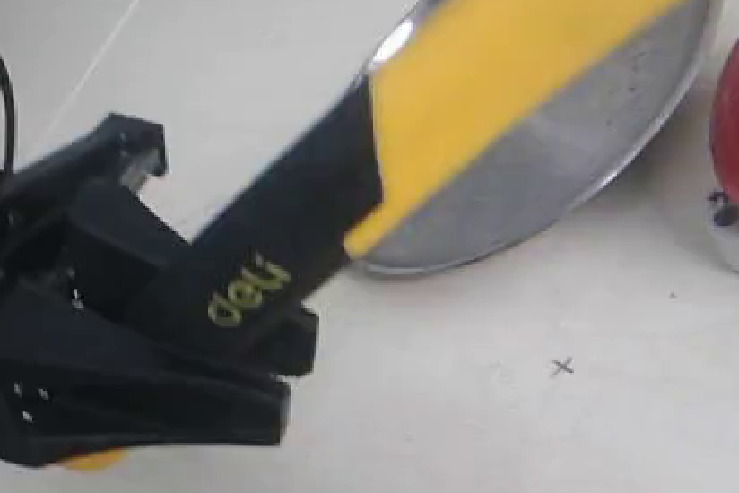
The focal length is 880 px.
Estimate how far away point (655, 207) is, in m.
0.32
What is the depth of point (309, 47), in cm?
58.7
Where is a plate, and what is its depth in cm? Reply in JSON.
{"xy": [599, 137], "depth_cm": 35.5}
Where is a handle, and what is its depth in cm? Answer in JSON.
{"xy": [528, 29], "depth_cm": 14.4}
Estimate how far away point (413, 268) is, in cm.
36.7
